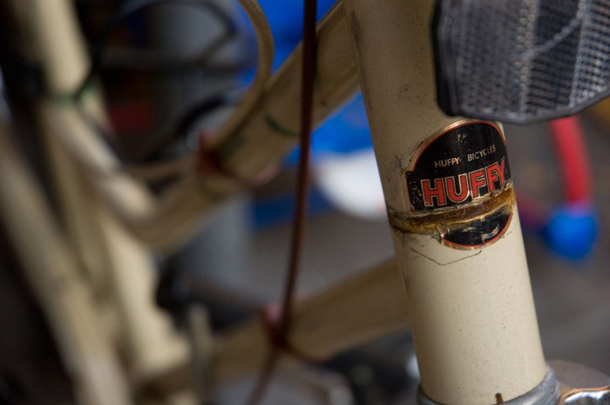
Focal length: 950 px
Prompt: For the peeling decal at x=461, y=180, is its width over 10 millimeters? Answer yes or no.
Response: Yes.

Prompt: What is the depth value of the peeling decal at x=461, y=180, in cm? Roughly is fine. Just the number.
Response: 26

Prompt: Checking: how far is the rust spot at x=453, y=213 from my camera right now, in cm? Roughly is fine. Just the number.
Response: 27

